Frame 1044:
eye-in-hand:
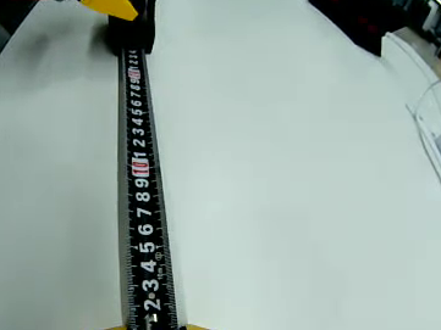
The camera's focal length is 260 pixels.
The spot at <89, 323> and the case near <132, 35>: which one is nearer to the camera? spot at <89, 323>
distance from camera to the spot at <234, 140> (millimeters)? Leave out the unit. 195
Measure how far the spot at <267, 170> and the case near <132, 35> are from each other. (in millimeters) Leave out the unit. 175
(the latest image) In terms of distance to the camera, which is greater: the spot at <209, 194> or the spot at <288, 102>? spot at <288, 102>
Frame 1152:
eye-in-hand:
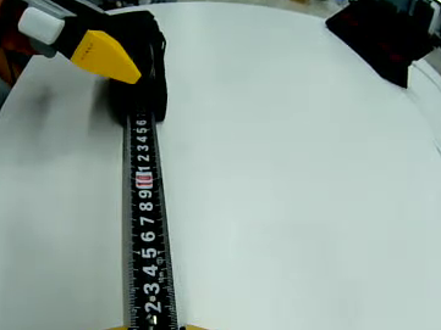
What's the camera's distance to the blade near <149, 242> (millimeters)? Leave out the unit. 125
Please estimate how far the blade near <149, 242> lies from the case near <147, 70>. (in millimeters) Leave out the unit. 130
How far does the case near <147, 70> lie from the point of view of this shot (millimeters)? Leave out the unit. 185
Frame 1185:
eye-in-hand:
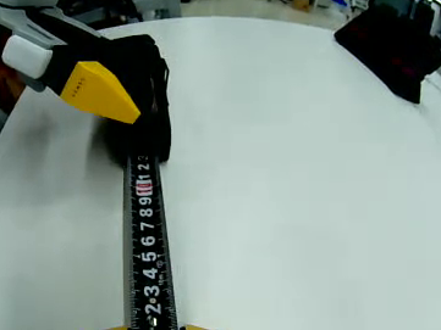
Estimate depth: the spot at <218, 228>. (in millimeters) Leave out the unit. 165
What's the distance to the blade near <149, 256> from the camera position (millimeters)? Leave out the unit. 120
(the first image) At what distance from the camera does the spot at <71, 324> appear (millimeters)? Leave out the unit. 101
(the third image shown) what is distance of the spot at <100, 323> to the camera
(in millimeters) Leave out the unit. 114
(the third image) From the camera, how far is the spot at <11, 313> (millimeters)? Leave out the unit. 102
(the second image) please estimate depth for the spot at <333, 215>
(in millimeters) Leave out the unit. 184
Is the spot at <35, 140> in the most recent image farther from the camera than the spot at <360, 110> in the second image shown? No.
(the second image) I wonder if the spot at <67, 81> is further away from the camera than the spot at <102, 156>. Yes.
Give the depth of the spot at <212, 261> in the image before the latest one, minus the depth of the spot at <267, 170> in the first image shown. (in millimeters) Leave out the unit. -38
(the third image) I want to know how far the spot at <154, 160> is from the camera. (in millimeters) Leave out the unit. 179
